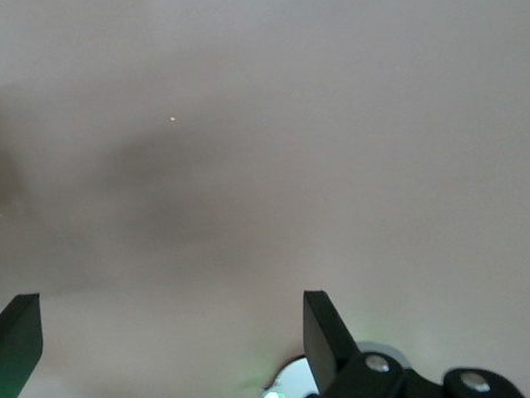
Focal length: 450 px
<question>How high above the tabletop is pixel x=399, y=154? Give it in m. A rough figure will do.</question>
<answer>0.00</answer>
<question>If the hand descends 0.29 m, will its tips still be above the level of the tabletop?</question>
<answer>Yes.</answer>
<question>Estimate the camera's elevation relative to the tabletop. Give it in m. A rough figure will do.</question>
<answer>0.61</answer>
